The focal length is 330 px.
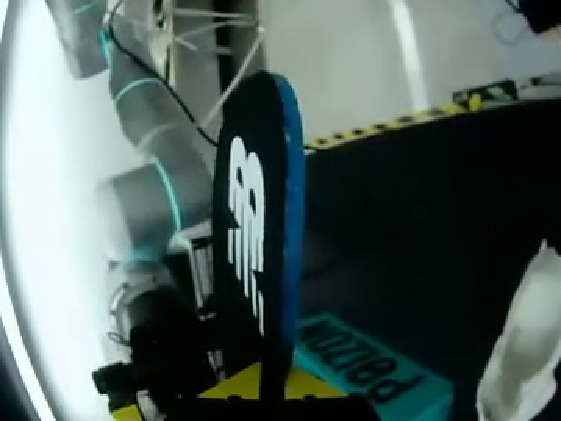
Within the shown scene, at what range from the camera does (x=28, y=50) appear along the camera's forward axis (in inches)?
87.87

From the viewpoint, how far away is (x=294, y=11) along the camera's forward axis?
204.0 centimetres

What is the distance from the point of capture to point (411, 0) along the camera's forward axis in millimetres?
1200

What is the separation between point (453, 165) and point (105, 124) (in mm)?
2965

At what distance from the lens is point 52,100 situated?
2.400 m

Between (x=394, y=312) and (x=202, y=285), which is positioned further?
(x=202, y=285)

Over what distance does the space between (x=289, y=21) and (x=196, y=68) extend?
49.52 inches

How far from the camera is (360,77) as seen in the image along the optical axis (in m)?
1.625

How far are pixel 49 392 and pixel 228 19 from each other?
13.370 ft

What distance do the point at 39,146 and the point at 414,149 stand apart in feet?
10.090

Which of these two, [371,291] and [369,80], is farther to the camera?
[369,80]

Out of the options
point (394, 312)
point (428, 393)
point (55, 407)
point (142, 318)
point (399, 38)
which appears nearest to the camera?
point (142, 318)

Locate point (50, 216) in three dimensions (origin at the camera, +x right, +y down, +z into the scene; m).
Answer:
(-2.046, 0.010, 2.435)

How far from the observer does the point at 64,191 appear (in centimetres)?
249.1

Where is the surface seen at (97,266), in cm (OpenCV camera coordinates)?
(-164.8, 47.9, 262.0)

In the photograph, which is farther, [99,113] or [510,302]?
[99,113]

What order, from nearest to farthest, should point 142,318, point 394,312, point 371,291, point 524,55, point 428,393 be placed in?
point 142,318 → point 428,393 → point 394,312 → point 371,291 → point 524,55

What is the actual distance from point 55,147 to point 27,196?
50.8 cm

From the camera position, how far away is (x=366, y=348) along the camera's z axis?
592 millimetres

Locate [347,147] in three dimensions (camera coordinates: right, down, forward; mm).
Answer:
(134, -126, 643)

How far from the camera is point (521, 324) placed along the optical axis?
271mm

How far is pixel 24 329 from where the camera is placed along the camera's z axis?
89.81 inches

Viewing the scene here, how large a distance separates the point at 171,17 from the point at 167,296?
2737mm
